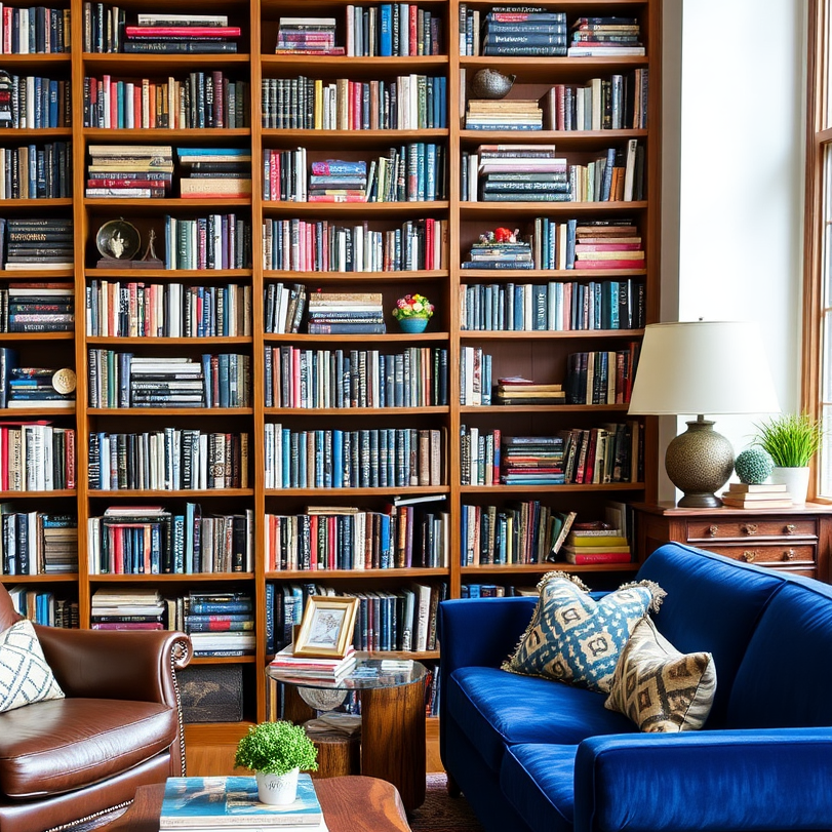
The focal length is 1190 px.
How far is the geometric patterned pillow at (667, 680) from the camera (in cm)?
270.7
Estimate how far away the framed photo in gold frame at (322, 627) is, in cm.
369.3
